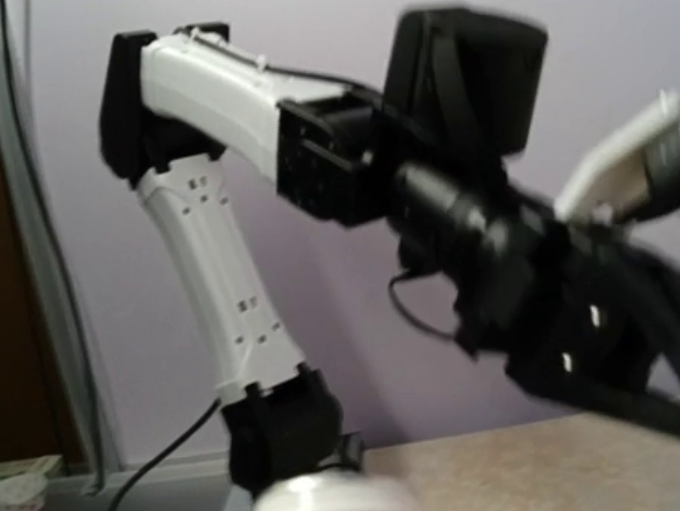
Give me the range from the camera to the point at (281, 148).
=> 42.0cm
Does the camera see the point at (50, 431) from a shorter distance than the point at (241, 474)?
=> No
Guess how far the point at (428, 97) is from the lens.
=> 34.5cm
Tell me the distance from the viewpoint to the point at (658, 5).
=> 73.2cm
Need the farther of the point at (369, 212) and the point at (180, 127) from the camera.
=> The point at (180, 127)
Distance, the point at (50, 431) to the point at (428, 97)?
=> 81.8cm
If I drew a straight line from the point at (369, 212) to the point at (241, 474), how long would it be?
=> 28.1cm
